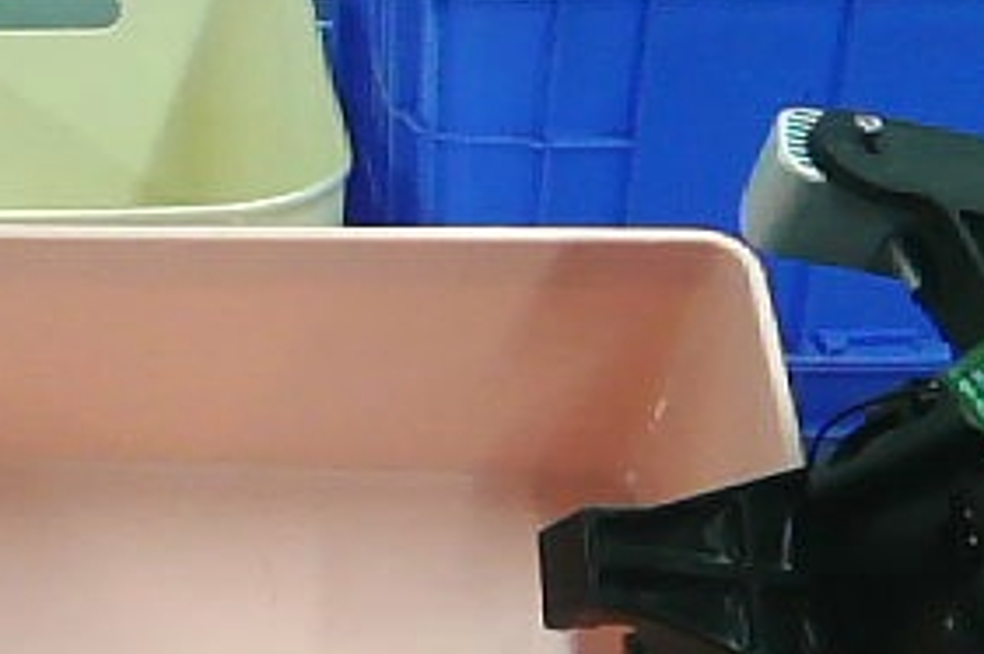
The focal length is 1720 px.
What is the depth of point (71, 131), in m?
0.895
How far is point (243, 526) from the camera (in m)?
0.497
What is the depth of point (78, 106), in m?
0.891
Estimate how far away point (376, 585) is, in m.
0.484
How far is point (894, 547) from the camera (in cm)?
32.4
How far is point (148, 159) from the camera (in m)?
0.902
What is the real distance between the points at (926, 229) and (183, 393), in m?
0.211
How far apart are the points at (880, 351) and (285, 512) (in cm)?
23.4
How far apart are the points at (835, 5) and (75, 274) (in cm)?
26.8
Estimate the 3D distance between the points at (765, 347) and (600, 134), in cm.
15.8
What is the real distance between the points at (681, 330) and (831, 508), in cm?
11.7
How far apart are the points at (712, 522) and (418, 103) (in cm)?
25.8
